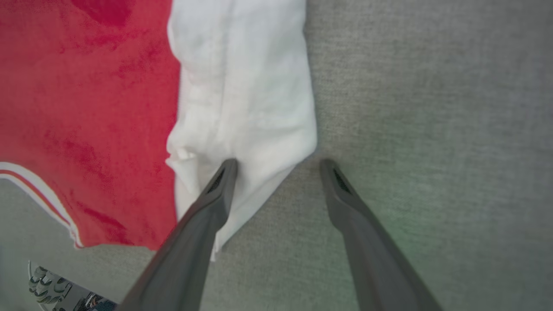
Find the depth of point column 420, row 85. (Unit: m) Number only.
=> 0.092
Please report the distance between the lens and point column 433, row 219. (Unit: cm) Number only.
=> 9.7
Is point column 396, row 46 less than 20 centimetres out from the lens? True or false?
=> True
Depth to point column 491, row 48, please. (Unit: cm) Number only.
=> 8.2
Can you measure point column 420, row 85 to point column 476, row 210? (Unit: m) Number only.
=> 0.063
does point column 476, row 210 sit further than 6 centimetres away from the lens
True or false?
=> True
